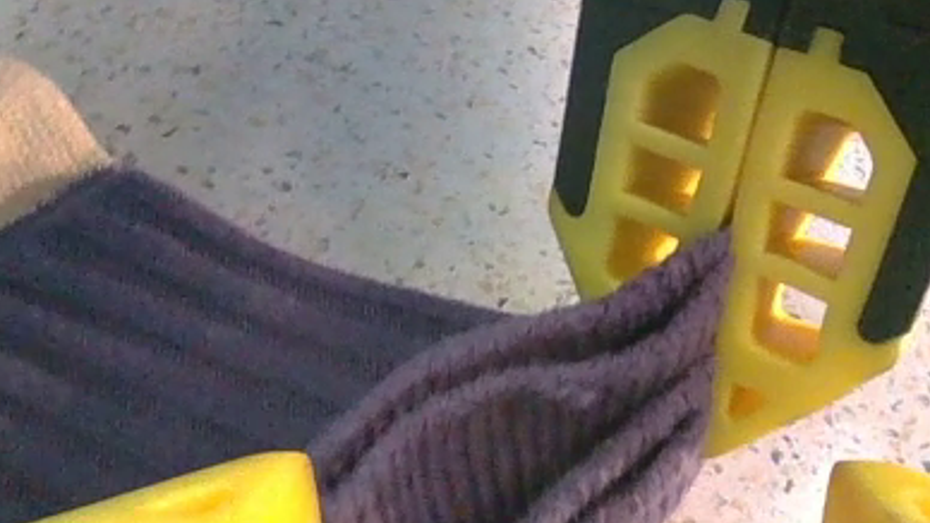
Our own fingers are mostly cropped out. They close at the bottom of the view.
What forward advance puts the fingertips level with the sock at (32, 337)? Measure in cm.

6.9cm

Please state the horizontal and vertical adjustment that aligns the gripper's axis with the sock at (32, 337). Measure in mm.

Left by 99mm; down by 33mm

